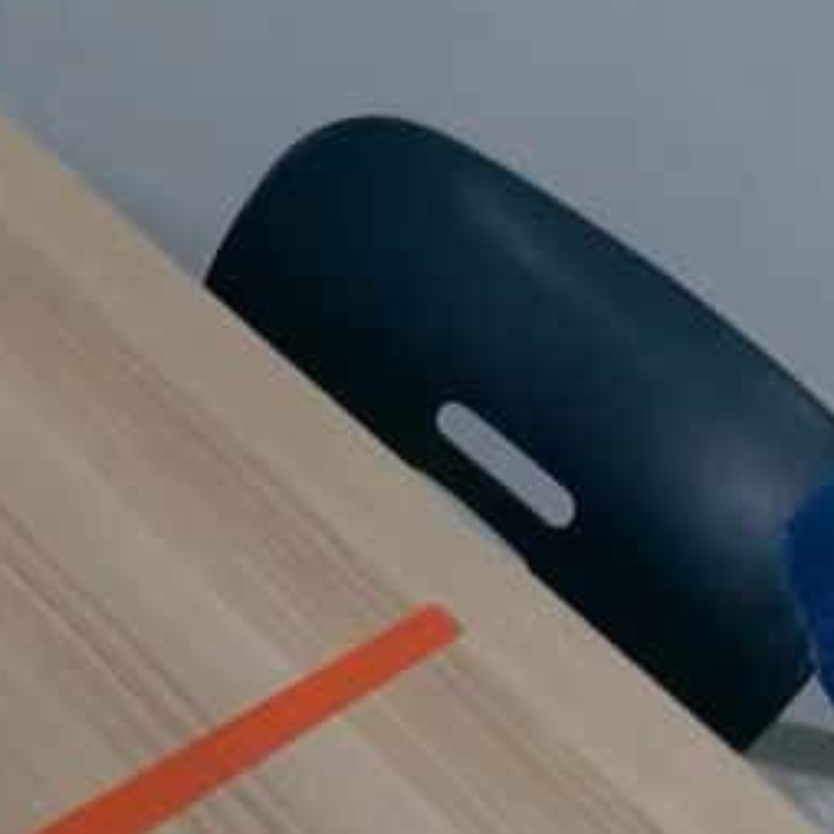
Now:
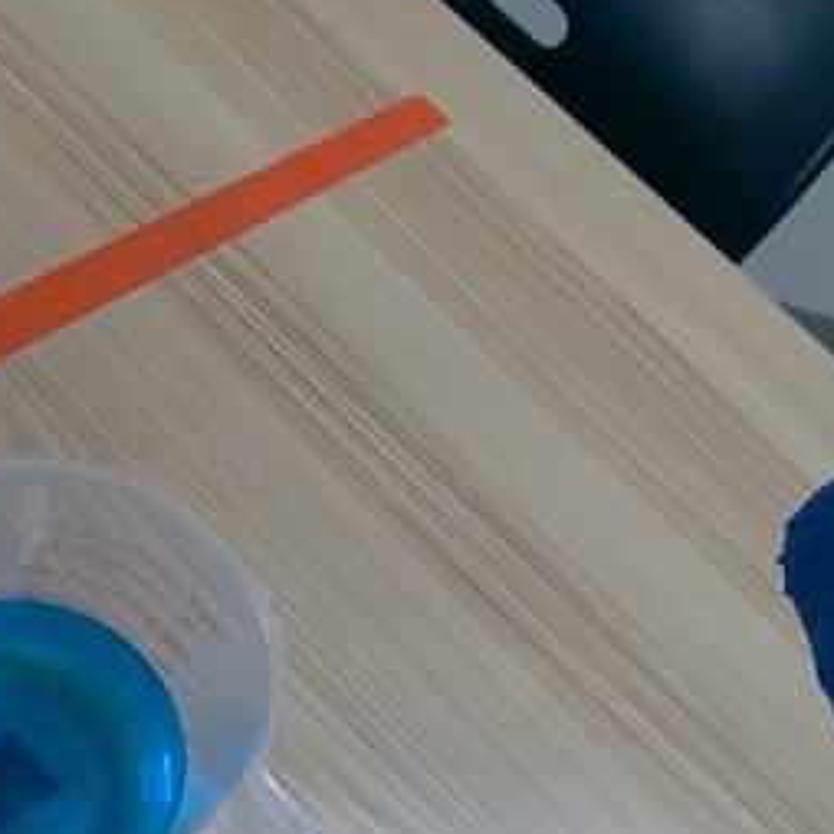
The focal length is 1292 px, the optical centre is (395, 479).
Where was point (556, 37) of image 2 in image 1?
[564, 518]
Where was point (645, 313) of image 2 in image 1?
[663, 821]
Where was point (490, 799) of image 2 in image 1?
out of view
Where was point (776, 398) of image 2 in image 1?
out of view
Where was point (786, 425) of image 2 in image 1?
out of view
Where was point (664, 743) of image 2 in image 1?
out of view
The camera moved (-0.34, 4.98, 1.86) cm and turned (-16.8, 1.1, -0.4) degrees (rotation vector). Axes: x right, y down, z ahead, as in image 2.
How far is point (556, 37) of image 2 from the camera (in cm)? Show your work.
In image 1: (564, 518)
Lens distortion: small
With the camera's turn undone = (564, 518) rotated by (16.8, -1.1, 0.4) degrees = (545, 133)
Parallax in y = 133 − 37 = 96 px
Pixels from centre = 133 − 479 = -346 px
Depth = (focal length × move down − pixels from centre × move ahead) ÷ parallax = (1292 × 4.98 − (-346) × 1.86) ÷ 96 = (6434.16 − (-643.56)) ÷ 96 = 7077.72 ÷ 96 = 73.7 cm
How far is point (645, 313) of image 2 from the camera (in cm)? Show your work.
In image 1: (663, 821)
Lens distortion: small
With the camera's turn undone = (663, 821) rotated by (16.8, -1.1, 0.4) degrees = (628, 436)
Parallax in y = 436 − 313 = 123 px
Pixels from centre = 436 − 479 = -43 px
Depth = (focal length × move down − pixels from centre × move ahead) ÷ parallax = (1292 × 4.98 − (-43) × 1.86) ÷ 123 = (6434.16 − (-79.98)) ÷ 123 = 6514.14 ÷ 123 = 53.0 cm
